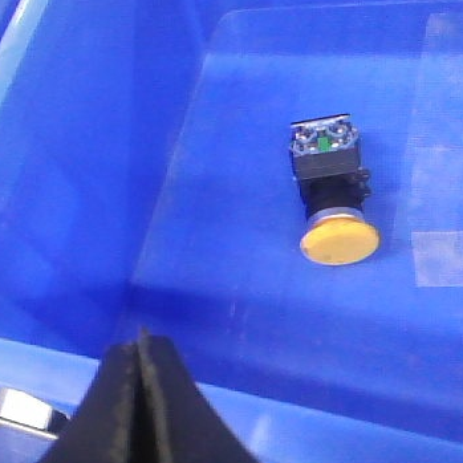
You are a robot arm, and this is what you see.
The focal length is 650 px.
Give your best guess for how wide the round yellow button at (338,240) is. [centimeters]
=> Approximately 3.4 centimeters
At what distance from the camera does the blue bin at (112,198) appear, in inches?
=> Approximately 13.4 inches
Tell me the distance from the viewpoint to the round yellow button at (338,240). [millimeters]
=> Approximately 307 millimeters
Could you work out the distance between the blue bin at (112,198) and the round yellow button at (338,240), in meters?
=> Approximately 0.115 meters
